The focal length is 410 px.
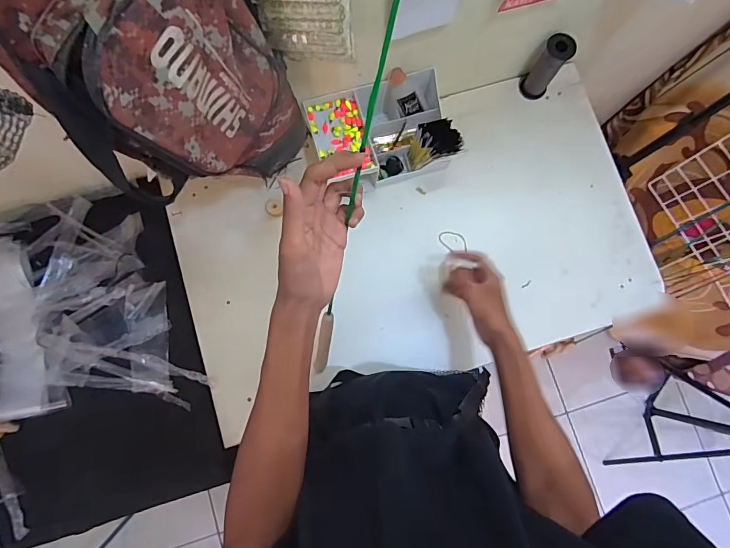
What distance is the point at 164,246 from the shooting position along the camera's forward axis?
0.72 m

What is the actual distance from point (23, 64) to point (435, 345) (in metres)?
0.62

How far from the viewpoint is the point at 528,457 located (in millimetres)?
471

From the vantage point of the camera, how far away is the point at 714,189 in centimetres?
87.8

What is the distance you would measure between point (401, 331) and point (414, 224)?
196mm

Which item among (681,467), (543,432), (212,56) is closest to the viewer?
(212,56)

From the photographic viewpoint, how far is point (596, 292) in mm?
742

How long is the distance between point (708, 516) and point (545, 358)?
2.221ft

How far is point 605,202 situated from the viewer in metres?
0.76

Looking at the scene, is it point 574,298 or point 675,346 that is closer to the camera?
point 574,298

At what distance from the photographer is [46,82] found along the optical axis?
0.29m

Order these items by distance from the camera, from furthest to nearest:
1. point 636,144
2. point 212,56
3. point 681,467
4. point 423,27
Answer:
point 681,467
point 636,144
point 423,27
point 212,56

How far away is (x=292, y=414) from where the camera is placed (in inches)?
15.61

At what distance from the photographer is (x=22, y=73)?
28.4 cm

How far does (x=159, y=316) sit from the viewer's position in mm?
701

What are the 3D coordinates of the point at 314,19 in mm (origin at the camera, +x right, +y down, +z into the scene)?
(-54, -268, 436)

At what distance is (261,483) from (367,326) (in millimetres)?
398

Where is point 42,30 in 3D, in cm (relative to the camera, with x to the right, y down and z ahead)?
(-20.9, -15.8, 26.8)

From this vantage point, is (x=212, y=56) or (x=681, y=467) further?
(x=681, y=467)

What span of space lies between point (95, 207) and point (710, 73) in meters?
1.24

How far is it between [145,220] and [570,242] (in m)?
0.76

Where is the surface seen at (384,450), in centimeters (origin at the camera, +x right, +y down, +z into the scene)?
(1.8, 16.3, 38.4)

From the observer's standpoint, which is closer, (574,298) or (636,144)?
(574,298)
